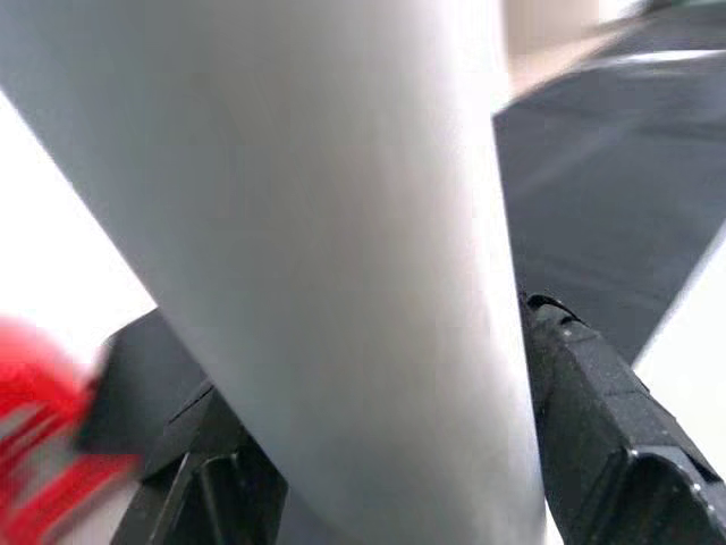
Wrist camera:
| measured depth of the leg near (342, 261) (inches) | 1.8 |
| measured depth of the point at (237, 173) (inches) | 1.6 |
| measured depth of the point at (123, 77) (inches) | 1.5 |
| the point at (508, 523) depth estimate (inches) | 2.5 |
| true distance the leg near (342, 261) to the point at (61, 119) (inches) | 1.1 |
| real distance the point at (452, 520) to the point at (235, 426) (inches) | 1.2 |
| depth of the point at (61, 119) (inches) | 1.6 |
